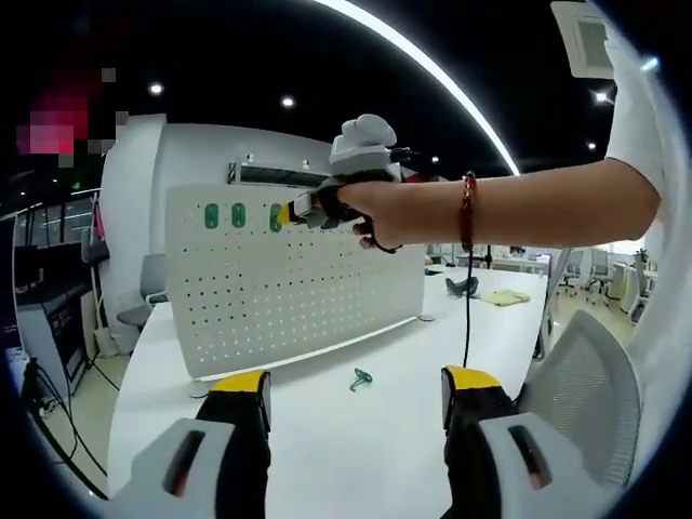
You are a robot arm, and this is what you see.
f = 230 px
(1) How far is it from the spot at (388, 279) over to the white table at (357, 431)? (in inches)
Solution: About 17.0 inches apart.
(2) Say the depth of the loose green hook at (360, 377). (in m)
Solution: It's 0.400 metres away.
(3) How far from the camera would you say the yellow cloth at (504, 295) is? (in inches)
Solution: About 35.7 inches from the camera.
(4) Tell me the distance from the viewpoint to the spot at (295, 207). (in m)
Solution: Estimated at 0.274 metres.
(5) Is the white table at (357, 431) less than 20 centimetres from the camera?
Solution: no
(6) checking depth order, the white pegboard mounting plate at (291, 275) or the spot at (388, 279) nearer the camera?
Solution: The nearer one is the white pegboard mounting plate at (291, 275).
